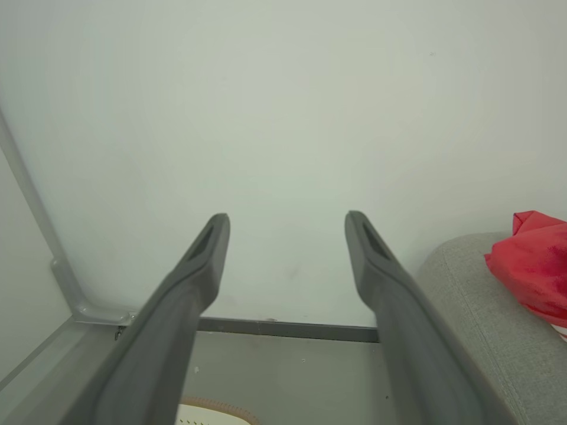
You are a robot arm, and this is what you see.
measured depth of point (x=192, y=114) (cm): 53.1
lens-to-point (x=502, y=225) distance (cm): 52.1
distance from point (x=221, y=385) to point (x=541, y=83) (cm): 79.3
